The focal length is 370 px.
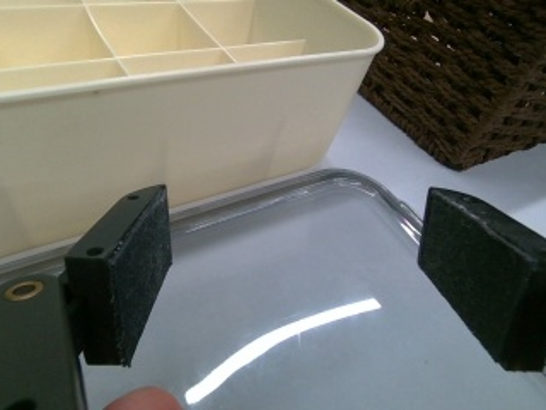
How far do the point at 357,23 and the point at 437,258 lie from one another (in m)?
0.144

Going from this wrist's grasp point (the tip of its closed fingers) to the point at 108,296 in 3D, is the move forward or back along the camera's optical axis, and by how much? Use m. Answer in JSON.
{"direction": "back", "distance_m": 0.045}

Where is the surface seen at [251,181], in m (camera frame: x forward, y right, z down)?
(0.201, -0.012, -0.012)

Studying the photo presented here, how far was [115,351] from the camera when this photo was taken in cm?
7.0

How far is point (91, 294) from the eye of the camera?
67 millimetres

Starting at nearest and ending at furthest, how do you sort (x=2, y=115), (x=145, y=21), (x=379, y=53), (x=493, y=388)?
(x=2, y=115)
(x=493, y=388)
(x=145, y=21)
(x=379, y=53)

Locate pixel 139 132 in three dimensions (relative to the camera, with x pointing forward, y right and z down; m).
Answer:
(0.136, -0.050, -0.027)

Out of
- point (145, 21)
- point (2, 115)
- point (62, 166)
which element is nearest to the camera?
point (2, 115)

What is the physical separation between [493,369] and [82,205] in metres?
0.185

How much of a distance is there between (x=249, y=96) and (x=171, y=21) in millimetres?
126

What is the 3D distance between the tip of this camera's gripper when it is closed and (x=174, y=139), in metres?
0.065

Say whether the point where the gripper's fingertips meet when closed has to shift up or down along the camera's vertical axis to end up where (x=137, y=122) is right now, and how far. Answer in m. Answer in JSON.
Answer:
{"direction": "up", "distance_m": 0.032}

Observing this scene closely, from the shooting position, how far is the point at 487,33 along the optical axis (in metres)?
0.208

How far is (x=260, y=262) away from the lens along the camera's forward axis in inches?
6.85

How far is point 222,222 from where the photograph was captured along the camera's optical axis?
18.5 centimetres

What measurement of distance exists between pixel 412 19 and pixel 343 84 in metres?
0.108

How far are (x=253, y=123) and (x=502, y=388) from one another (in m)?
0.152

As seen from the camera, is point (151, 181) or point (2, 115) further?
point (151, 181)

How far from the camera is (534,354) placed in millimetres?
75

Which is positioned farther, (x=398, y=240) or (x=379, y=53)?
(x=379, y=53)

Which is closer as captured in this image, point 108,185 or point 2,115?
point 2,115

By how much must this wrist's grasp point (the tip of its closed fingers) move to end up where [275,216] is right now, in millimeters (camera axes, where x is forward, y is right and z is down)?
(82, -4, 4)

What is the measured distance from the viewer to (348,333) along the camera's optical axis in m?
0.158

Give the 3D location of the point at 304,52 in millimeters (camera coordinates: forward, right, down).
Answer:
(234, 20, -96)

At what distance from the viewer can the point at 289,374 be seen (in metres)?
0.142

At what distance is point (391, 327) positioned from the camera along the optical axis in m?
0.164

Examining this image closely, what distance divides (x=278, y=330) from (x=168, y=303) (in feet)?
0.155
